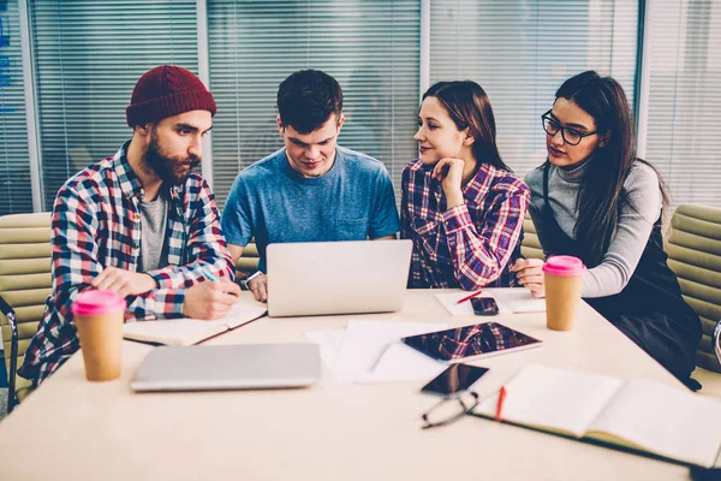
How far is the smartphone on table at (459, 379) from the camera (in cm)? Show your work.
Edge pixels: (421, 391), (488, 369)
Physical span ~ 12.5 cm
Span in pixels = sqrt((488 - 421)**2 + (391 - 369)**2) = 71 px
Focal length ~ 610 px
Depth = focal length * physical span / span in pixels = 610 * 12.5 / 71 = 107.4 cm
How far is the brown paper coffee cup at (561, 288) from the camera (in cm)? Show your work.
Edge pixels: (563, 255), (563, 331)
Physical span ~ 16.9 cm
Span in pixels = 331 - 255 = 76 px
Depth = focal length * physical span / span in pixels = 610 * 16.9 / 76 = 135.6 cm
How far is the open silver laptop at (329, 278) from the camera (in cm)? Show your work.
Edge pixels: (265, 275), (409, 271)
Physical span ~ 33.6 cm
Span in pixels = sqrt((409 - 265)**2 + (275 - 271)**2) = 144 px
Depth = focal length * physical span / span in pixels = 610 * 33.6 / 144 = 142.3 cm
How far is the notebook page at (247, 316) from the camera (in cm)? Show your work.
Edge pixels: (223, 321), (264, 304)
Physical span ~ 10.8 cm
Span in pixels = sqrt((264 - 223)**2 + (321 - 304)**2) = 44 px
Depth = focal length * physical span / span in pixels = 610 * 10.8 / 44 = 149.7 cm
